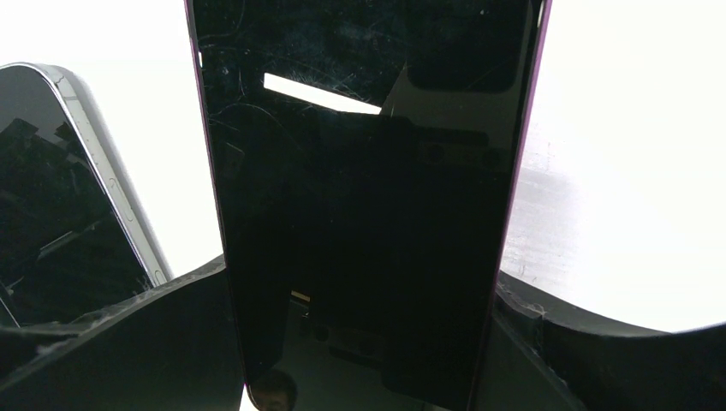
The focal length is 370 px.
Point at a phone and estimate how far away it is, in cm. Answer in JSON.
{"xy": [366, 94], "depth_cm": 7.0}
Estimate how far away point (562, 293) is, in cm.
15.7
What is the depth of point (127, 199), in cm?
15.0
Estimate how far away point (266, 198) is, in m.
0.082
